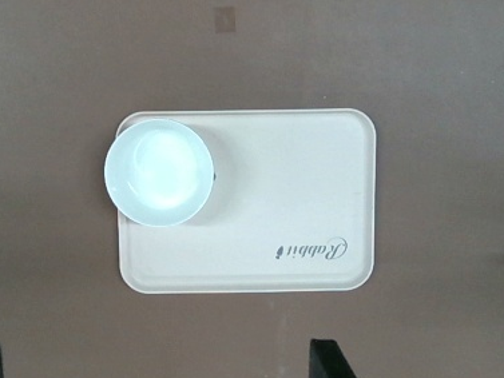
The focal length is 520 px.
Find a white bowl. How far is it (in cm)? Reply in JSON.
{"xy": [158, 166], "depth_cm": 59.9}
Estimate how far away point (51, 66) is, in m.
0.61
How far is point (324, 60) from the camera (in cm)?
60.6
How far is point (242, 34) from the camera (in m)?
0.60
